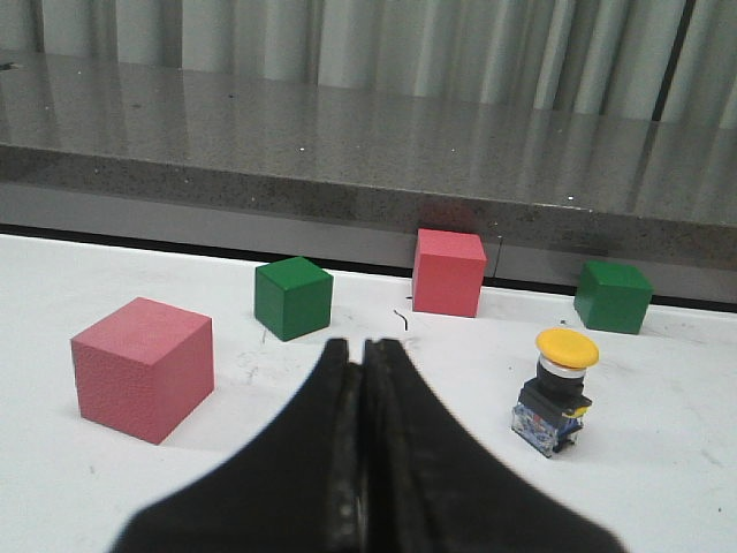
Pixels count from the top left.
Question: What's the distance to the surface at (470, 391) from the camera position? A rough figure will do.
Answer: 43 centimetres

Question: Along the viewing direction, how far away is the surface at (100, 415)? A rough figure will do.
Answer: 35 centimetres

Question: Along the viewing direction, how far away is the surface at (329, 82)? A rough figure will do.
Answer: 113 centimetres

